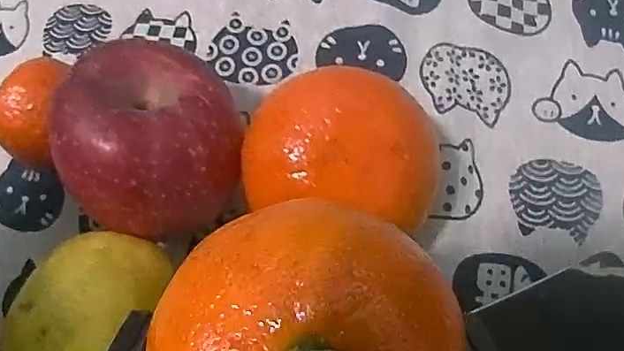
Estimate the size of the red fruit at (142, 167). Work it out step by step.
Actual size ~ 6.7 cm
Opposite edges: (138, 236), (151, 42)
Apparent size = sqrt((151 - 138)**2 + (236 - 42)**2) = 194 px
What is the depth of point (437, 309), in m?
0.091
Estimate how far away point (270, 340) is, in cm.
8.3
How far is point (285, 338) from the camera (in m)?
0.082
